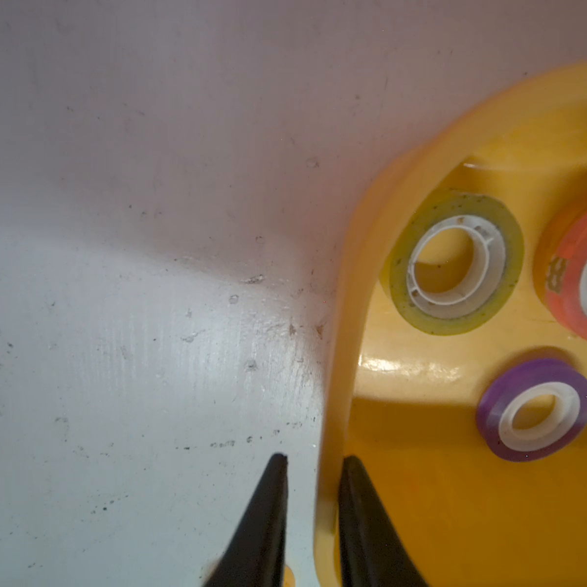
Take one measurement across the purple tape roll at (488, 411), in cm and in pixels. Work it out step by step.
Physical span: about 5.3 cm
Opposite edges: (486, 441), (583, 376)
Apparent span = sqrt((583 - 486)^2 + (441 - 376)^2) = 117 px
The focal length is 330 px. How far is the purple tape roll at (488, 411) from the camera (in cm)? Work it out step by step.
Distance = focal length * physical span / apparent span = 330 * 5.3 / 117 = 14.9 cm
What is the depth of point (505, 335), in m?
0.148
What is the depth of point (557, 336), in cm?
15.1
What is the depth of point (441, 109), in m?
0.115
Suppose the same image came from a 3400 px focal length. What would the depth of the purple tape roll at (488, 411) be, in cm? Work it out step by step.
Distance = focal length * physical span / apparent span = 3400 * 5.3 / 117 = 154.0 cm
